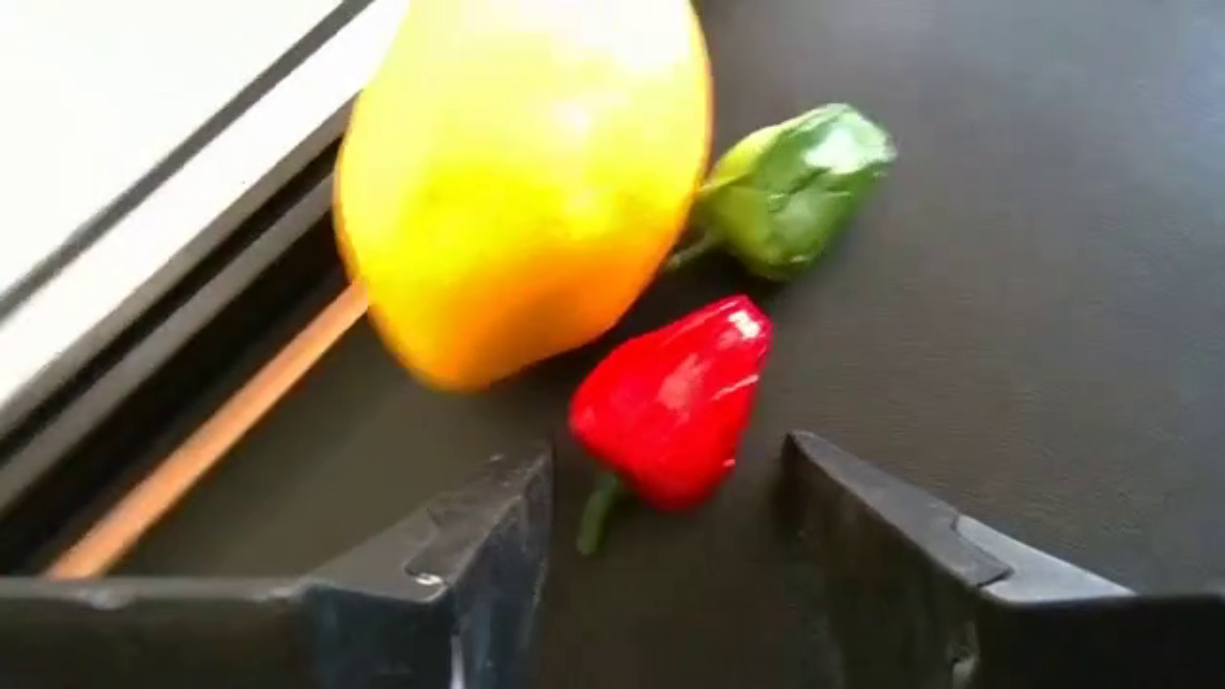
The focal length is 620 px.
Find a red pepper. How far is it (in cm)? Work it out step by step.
Location: (661, 402)
Edge pixels: (633, 339), (703, 500)
Apparent size = √((703 − 633)² + (500 − 339)²) = 176 px
Physical size ≈ 2.9 cm
Depth = focal length × physical size / apparent size = 620 × 2.9 / 176 = 10.2 cm
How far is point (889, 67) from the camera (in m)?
0.136
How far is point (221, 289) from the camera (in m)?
0.122
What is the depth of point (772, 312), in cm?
12.0
